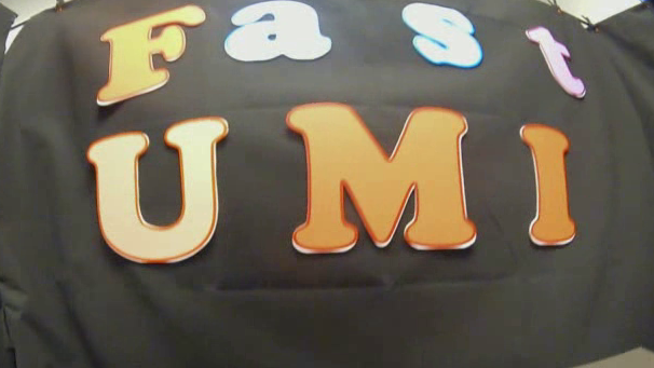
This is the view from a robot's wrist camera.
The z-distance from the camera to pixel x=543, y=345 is 63.5 centimeters.
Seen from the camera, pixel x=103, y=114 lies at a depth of 72.2 centimeters.
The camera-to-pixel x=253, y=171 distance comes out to 68.2 centimeters.
